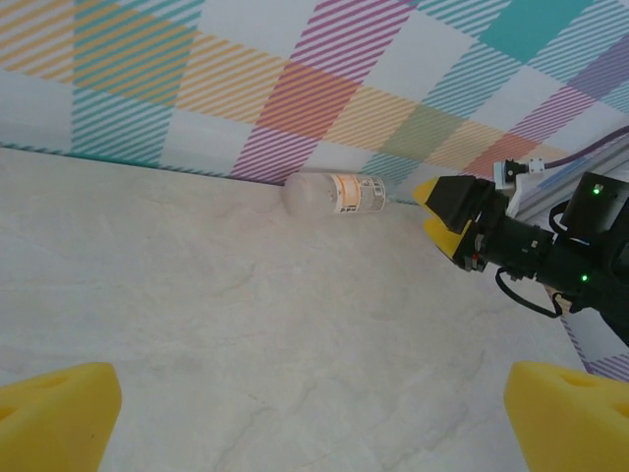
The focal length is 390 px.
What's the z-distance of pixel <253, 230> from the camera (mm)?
453 mm
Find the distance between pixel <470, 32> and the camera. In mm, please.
383 mm
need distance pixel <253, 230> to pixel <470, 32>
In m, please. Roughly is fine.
0.31 m
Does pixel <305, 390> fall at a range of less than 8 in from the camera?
No
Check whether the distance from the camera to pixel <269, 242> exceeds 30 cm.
Yes
